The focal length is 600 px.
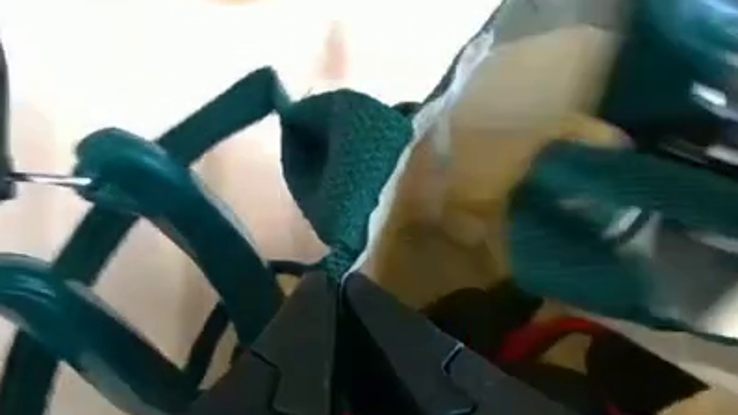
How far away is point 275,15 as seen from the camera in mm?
256

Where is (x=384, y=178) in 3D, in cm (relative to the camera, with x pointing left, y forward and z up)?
(-0.3, 11.1, 0.5)

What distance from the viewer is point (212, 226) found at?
0.114 metres

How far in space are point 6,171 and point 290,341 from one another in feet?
0.502

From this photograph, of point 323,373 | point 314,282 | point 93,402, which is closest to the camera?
point 323,373

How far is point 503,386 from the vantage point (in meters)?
0.068

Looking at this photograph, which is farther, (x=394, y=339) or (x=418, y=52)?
(x=418, y=52)

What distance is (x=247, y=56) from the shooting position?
9.56 inches

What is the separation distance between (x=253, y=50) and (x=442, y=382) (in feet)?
0.669

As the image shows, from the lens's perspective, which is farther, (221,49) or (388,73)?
(388,73)

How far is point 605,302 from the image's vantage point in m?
0.124

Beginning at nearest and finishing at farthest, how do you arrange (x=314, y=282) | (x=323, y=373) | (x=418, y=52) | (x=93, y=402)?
(x=323, y=373) → (x=314, y=282) → (x=93, y=402) → (x=418, y=52)

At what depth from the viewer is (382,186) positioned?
110 mm

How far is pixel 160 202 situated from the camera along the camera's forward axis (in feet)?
0.357

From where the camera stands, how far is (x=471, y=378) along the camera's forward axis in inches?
2.74

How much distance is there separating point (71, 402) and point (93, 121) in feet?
0.310

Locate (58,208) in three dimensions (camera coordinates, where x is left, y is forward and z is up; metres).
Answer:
(0.102, 0.188, 0.000)

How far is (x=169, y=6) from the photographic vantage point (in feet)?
0.752

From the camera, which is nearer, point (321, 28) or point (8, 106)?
point (8, 106)

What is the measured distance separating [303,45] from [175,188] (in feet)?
0.541

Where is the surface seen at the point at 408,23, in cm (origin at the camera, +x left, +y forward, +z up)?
(-1.9, 29.8, 9.0)

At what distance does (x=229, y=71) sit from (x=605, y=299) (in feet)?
0.551

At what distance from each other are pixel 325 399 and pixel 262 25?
21.5cm
